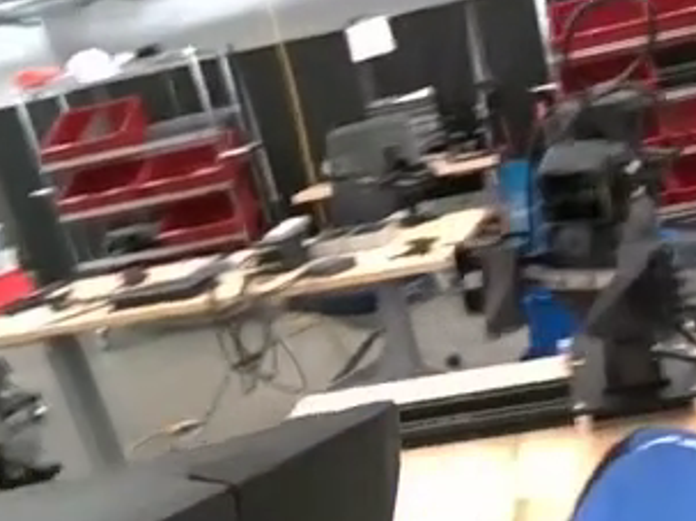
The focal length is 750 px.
**Quick one: depth of the spot at (290, 402)? (Unit: meters)**
Looks like 3.26 metres.

**distance from the spot at (290, 402) to the spot at (481, 352)? (Unit: meters)**
The distance is about 0.84 metres.

**How far is the spot at (481, 352) from me, looking through this camera? (Unit: meters)**
Close to 3.05 metres.

